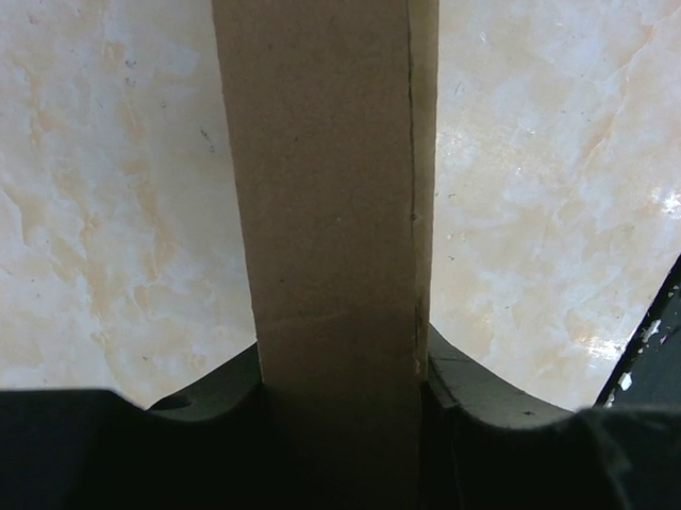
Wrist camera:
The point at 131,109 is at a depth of 19.5cm.
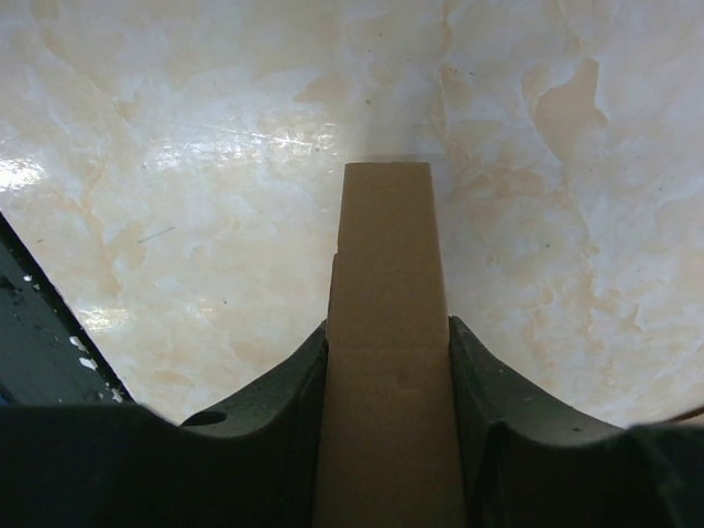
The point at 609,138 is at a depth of 19.3cm.
